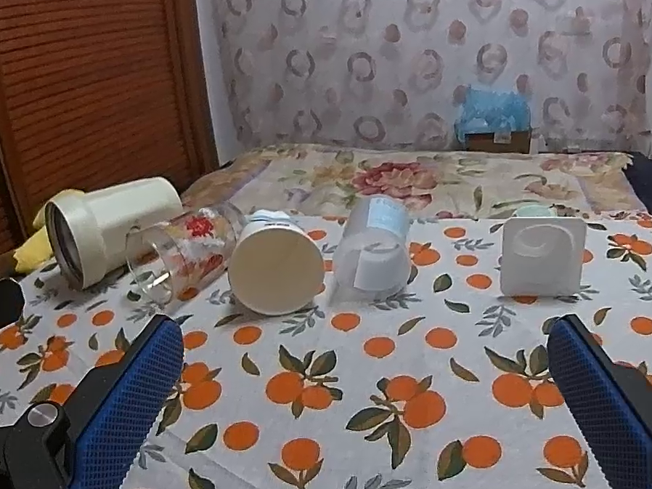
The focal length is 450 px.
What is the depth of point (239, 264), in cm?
30.9
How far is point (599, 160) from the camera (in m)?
1.368
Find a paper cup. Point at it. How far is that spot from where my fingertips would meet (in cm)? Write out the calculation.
Where the fingertips would meet: pixel (368, 319), depth ≈ 12.9 cm
Paper cup: pixel (276, 264), depth ≈ 31.6 cm
Ahead = object depth − fingertip depth = 31.6 − 12.9 = 18.7 cm
Right of the fingertips ≈ -6.4 cm
Down from the fingertips ≈ 1.3 cm
Straight-line distance = √(ahead² + right² + down²) = √(18.7² + (-6.4)² + 1.3²) = 19.8 cm
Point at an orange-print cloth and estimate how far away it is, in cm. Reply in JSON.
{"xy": [381, 474], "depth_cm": 19.2}
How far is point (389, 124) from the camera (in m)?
2.277
